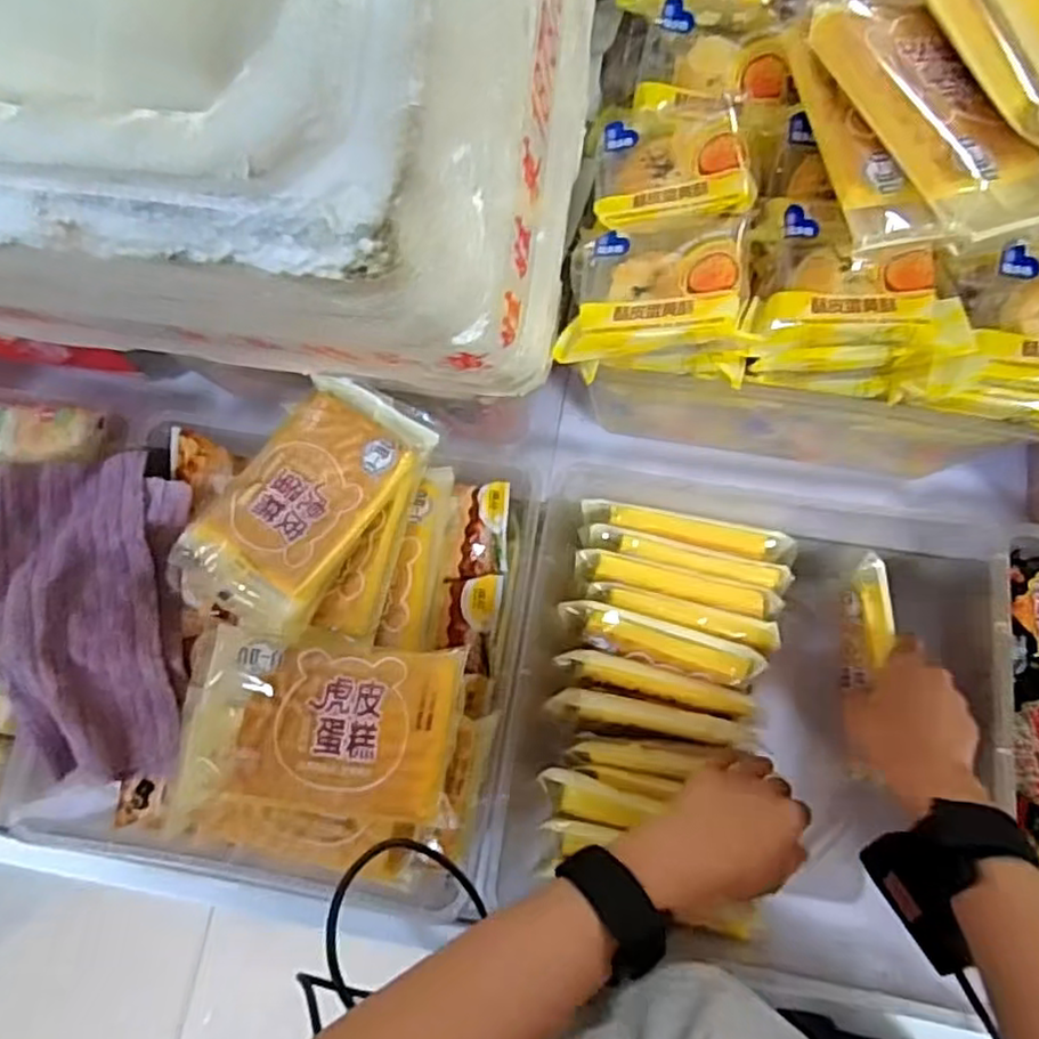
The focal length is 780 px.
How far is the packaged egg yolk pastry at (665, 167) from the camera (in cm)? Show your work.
Endpoints: (595, 180), (757, 180)
Real size ~ 9.0 cm
Apparent size = 757 - 595 = 162 px
Distance from the camera = focal length * real size / apparent size = 780 * 9.0 / 162 = 43.3 cm
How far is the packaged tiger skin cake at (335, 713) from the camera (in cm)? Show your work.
Endpoints: (182, 727), (459, 725)
Real size ~ 16.1 cm
Apparent size = sqrt((459 - 182)**2 + (727 - 725)**2) = 277 px
Distance from the camera = focal length * real size / apparent size = 780 * 16.1 / 277 = 45.3 cm
